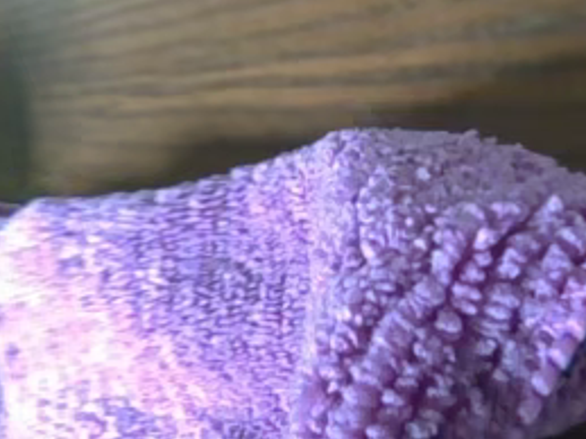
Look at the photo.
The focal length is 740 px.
Prompt: Tell me the distance between the camera and the surface at column 132, row 53.
Response: 0.210 metres

Prompt: distance from the surface at column 154, row 71 to the surface at column 569, row 53?
Response: 0.121 metres

Prompt: Estimate the distance from the camera to the surface at column 340, row 422.
Response: 0.077 metres

Prompt: depth of the surface at column 274, row 5
Response: 0.164 metres

Prompt: What's the depth to the surface at column 216, row 286?
Response: 0.157 metres

